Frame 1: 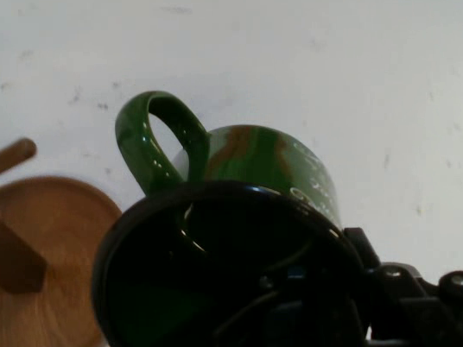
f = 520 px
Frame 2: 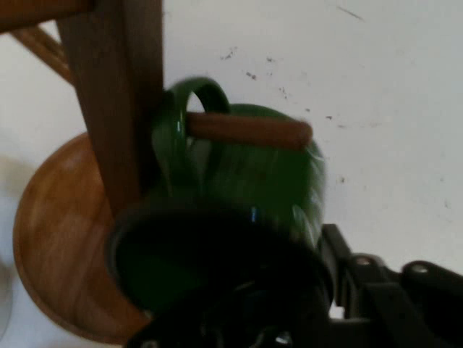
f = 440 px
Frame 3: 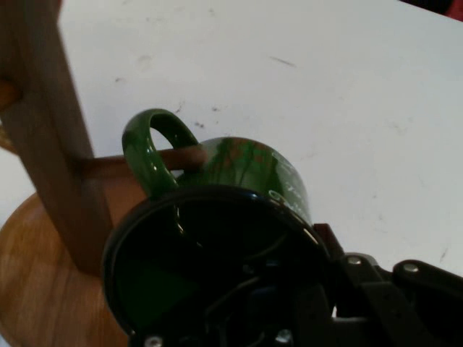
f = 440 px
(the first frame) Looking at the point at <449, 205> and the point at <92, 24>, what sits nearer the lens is the point at <449, 205>.
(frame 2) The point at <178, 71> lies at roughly 36cm from the camera.
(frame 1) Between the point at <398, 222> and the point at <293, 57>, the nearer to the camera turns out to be the point at <398, 222>.
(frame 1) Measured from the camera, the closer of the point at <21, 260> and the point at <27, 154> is the point at <21, 260>.
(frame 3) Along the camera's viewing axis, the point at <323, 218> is 37cm out.
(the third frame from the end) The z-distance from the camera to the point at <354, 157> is 39cm.
